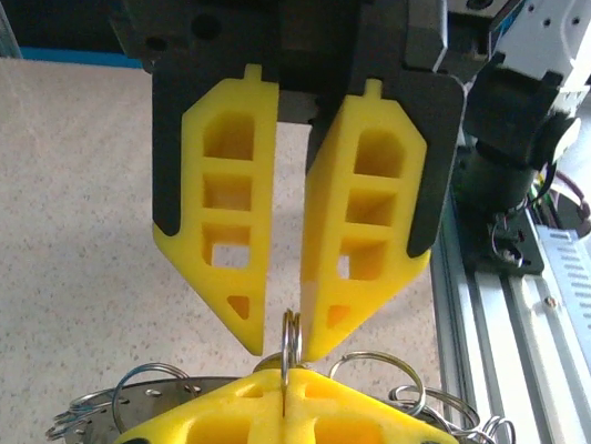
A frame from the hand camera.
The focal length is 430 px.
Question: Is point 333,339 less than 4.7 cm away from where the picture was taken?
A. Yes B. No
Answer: B. No

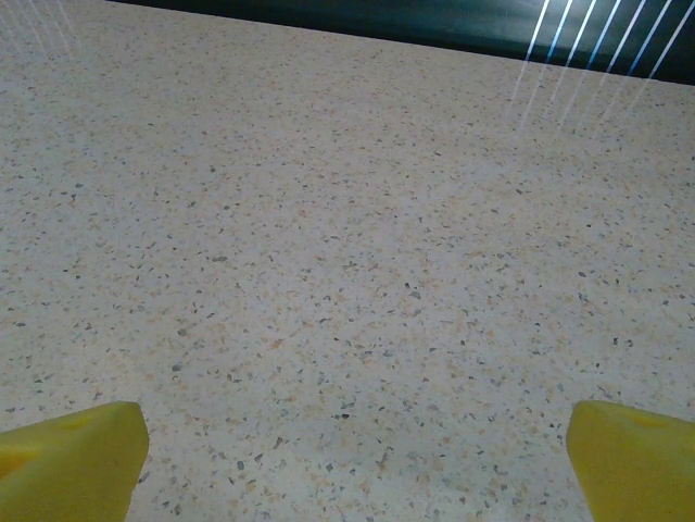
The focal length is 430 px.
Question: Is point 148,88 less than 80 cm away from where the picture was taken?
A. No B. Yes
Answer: B. Yes

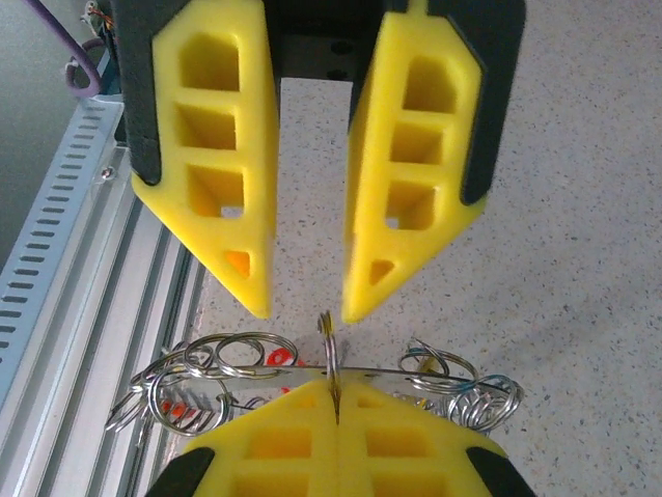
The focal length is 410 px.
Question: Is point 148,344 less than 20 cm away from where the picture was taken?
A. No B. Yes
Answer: A. No

